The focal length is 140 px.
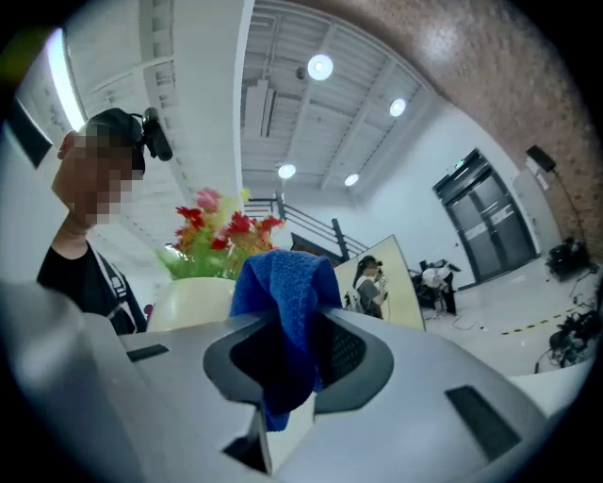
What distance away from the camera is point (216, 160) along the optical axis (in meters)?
1.148

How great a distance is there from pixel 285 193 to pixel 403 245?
5.128m

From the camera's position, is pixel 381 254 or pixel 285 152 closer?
pixel 381 254

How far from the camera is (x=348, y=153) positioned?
16.872ft

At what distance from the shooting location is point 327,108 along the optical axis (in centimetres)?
351.8

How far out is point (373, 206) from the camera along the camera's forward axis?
19.222 ft

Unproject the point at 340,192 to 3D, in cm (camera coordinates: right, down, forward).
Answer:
(192.1, -222.5, 673.6)

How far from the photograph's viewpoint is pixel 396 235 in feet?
16.078

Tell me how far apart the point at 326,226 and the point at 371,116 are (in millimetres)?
4275

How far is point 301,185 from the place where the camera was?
6.279 metres

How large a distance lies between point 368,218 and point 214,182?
246.73 inches

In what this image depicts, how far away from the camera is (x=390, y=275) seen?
2.029 metres

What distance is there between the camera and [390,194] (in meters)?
5.005

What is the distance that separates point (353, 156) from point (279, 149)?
308.3 centimetres

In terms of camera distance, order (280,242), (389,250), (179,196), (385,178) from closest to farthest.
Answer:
(179,196), (389,250), (280,242), (385,178)

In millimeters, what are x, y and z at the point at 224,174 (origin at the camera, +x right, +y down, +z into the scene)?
(-812, -663, 1324)

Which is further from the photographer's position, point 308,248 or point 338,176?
point 338,176

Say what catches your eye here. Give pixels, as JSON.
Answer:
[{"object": "pot", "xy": [193, 296]}, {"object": "blue cloth", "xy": [282, 317]}]
